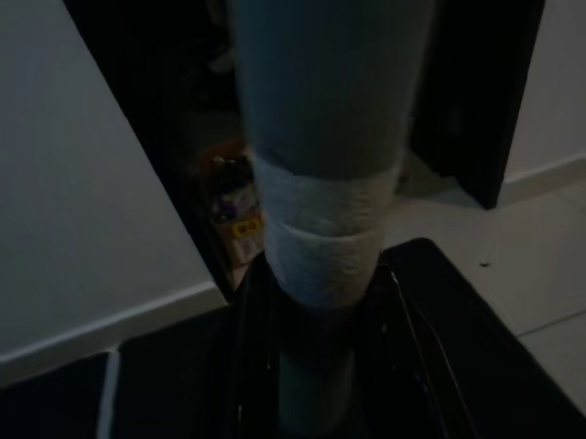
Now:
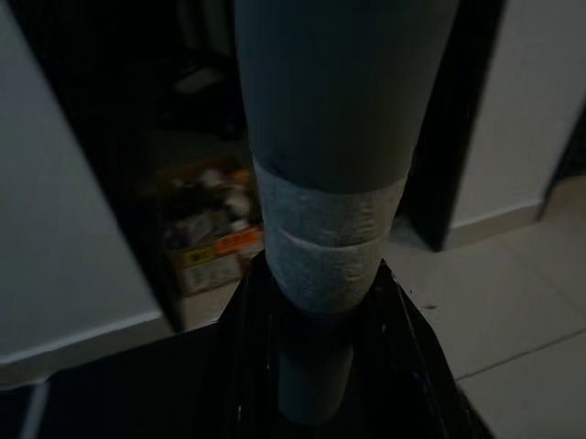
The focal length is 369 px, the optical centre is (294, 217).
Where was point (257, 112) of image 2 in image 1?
on the gripper
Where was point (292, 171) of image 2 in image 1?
on the gripper
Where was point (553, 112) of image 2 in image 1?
out of view
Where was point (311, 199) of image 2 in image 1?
on the gripper
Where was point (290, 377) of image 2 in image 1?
on the gripper
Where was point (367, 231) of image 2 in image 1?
on the gripper
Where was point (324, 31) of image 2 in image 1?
on the gripper
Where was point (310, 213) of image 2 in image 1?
on the gripper
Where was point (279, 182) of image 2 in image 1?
on the gripper
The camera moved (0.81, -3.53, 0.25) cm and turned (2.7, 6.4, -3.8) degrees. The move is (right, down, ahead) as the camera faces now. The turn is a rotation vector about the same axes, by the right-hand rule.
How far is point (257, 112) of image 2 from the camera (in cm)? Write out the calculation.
Same point in image 1: it moves with the camera, so can't triangulate
Depth ≈ 5.5 cm
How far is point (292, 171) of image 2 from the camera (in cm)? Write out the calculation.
Same point in image 1: it moves with the camera, so can't triangulate
Depth ≈ 5.5 cm
